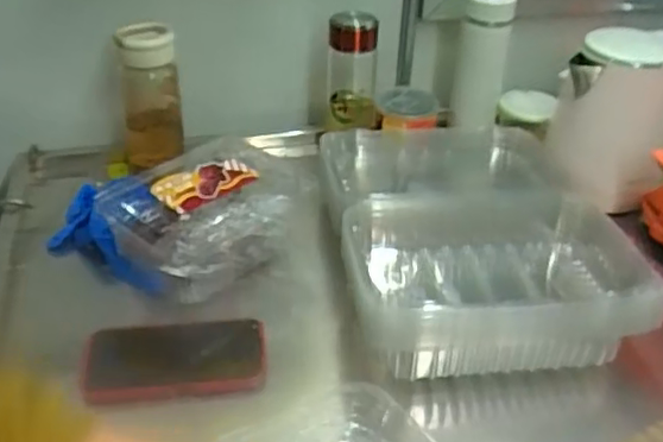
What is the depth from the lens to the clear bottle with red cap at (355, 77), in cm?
97.2
